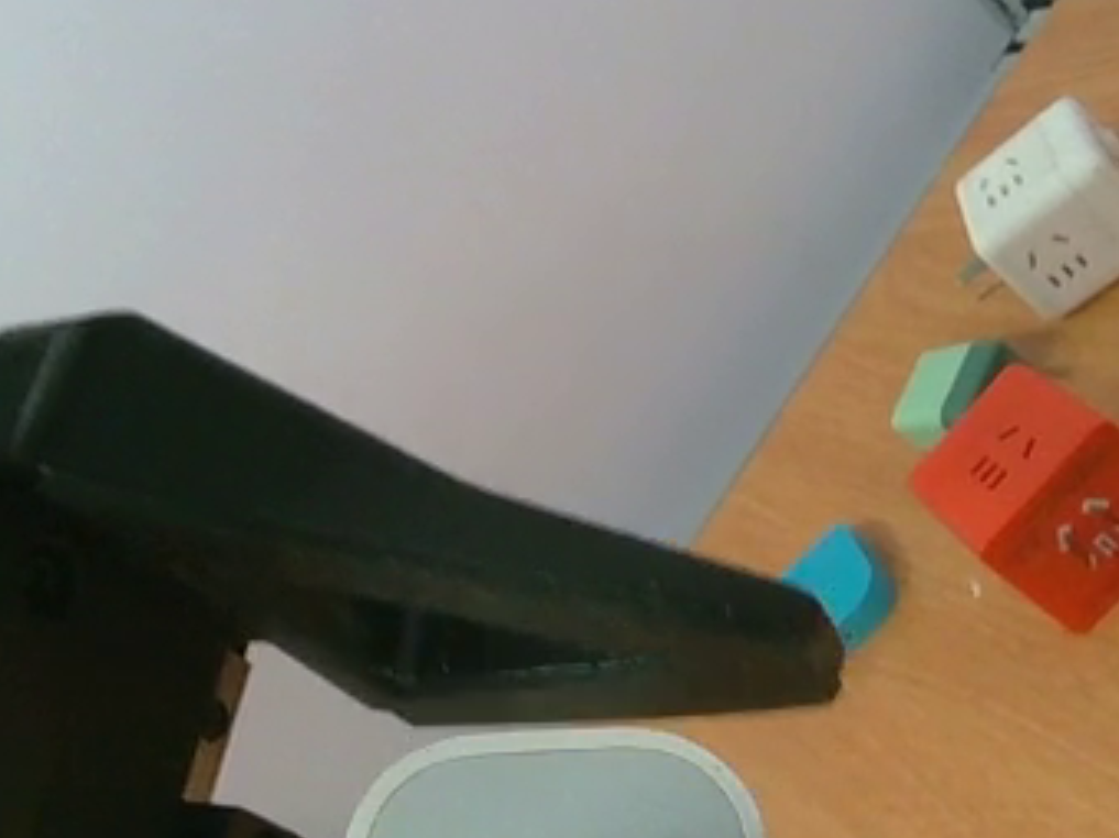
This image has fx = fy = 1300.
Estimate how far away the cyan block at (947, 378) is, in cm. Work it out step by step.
Actual span ≈ 4.9 cm
Edges: (900, 430), (983, 340)
Span in pixels = √((983 - 900)² + (430 - 340)²) = 122 px
Depth = focal length × actual span / span in pixels = 1300 × 4.9 / 122 = 52.2 cm
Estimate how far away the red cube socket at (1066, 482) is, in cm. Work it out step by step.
Actual span ≈ 5.8 cm
Edges: (990, 566), (1117, 427)
Span in pixels = √((1117 - 990)² + (566 - 427)²) = 188 px
Depth = focal length × actual span / span in pixels = 1300 × 5.8 / 188 = 40.1 cm
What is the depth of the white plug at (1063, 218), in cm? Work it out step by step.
Actual span ≈ 7.0 cm
Edges: (1005, 145), (1114, 282)
Span in pixels = √((1114 - 1005)² + (282 - 145)²) = 175 px
Depth = focal length × actual span / span in pixels = 1300 × 7.0 / 175 = 52.0 cm
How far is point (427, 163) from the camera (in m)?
0.656
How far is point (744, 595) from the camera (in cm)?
11.5
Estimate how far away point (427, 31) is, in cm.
63.8
